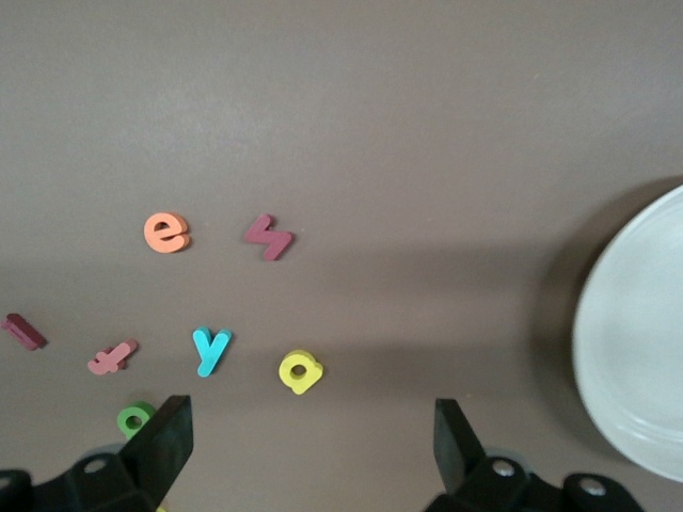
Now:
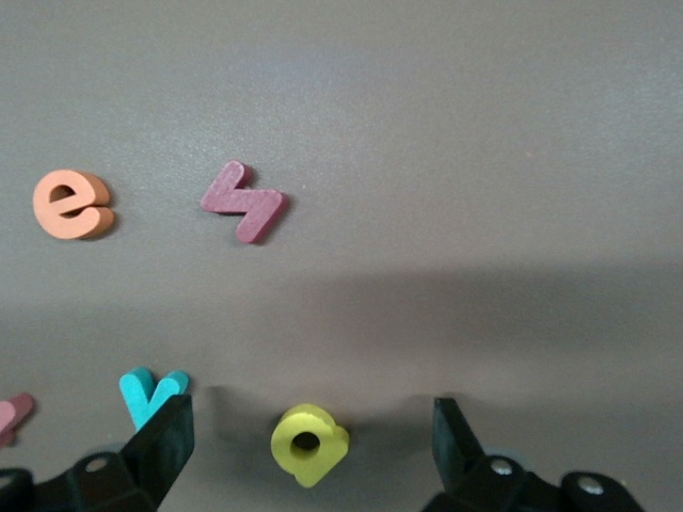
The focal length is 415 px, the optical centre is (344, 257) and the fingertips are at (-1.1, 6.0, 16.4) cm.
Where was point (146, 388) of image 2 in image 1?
[208, 338]
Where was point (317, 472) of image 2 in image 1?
[304, 386]
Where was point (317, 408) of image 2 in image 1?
[305, 352]
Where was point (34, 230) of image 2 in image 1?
[144, 246]
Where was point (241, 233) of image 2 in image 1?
[266, 255]
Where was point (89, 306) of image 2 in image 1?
[174, 290]
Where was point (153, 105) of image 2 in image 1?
[216, 176]
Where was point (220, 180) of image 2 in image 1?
[255, 225]
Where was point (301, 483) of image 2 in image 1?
[295, 392]
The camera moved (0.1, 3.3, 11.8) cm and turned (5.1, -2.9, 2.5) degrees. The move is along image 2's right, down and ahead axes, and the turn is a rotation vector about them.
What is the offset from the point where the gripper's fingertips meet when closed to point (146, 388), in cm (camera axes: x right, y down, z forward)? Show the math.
Match in image 1: (208, 338)
Lens distortion: small
With the camera's turn undone = (208, 338) rotated by (-5.1, 2.9, -2.5) degrees = (233, 381)
Disparity in x = 233 - 146 = 87 px
Pixels from centre = 233 - 344 = -111 px
Depth = (focal length * move right - pixels from centre * move ahead) / disparity = (415 * 0.1 - (-111) * 11.8) / 87 = (41.5 - (-1309.8)) / 87 = 1351.3 / 87 = 15.5 cm
Right of the camera = (x - centre x) * depth / focal length = (146 - 344) * 15.5 / 415 = -7.4 cm
Down from the camera = (y - centre y) * depth / focal length = (388 - 257) * 15.5 / 415 = 4.9 cm
Offset = (right, down, depth) - fingertips = (-7.4, 4.9, 15.5) - (-1.1, 6.0, 16.4) = (-6.3, -1.1, -0.9) cm
Would closing now pinch that exact spot? no
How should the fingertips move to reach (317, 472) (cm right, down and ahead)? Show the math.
Match in image 1: (304, 386)
Lens distortion: small
With the camera's turn undone = (304, 386) rotated by (-5.1, 2.9, -2.5) degrees = (331, 428)
Disparity in y = 428 - 472 = -44 px
Pixels from centre = 428 - 257 = 171 px
Depth = (focal length * move down - pixels from centre * move ahead) / disparity = (415 * 3.3 - 171 * 11.8) / (-44) = (1369.5 - 2017.8) / (-44) = -648.3 / (-44) = 14.7 cm
Right of the camera = (x - centre x) * depth / focal length = (317 - 344) * 14.7 / 415 = -1.0 cm
Down from the camera = (y - centre y) * depth / focal length = (472 - 257) * 14.7 / 415 = 7.6 cm
Offset = (right, down, depth) - fingertips = (-1.0, 7.6, 14.7) - (-1.1, 6.0, 16.4) = (0.1, 1.6, -1.7) cm
Would closing now pinch that exact spot? maybe
